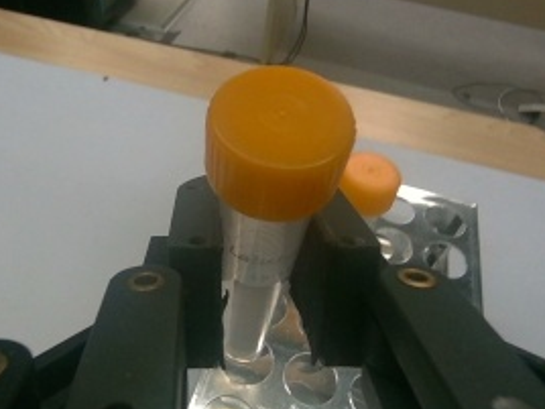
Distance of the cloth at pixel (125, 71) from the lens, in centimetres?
not in frame
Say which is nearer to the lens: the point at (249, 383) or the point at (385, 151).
the point at (249, 383)
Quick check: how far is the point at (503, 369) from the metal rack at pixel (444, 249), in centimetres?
~16 cm
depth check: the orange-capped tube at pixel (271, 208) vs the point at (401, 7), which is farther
the point at (401, 7)
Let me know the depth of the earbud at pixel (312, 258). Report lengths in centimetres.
earbud not visible
